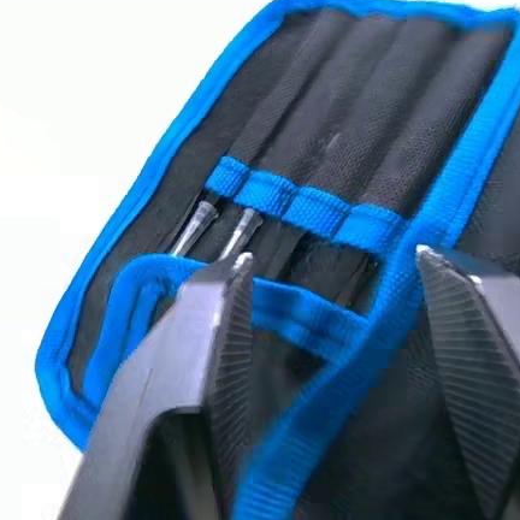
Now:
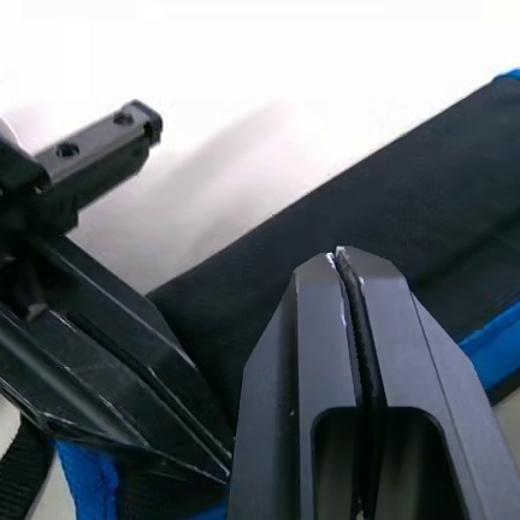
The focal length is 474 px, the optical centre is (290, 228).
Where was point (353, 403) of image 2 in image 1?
on the gripper
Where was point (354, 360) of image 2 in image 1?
on the gripper
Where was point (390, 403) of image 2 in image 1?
on the gripper
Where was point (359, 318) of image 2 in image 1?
on the gripper
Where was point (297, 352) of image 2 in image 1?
on the gripper
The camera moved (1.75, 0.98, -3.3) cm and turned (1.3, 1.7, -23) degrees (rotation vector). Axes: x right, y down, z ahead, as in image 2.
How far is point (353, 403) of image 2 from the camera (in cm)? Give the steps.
Match in image 1: it moves with the camera, so can't triangulate
Depth ≈ 5.8 cm
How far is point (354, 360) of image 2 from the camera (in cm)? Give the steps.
Match in image 1: it moves with the camera, so can't triangulate
Depth ≈ 6.4 cm
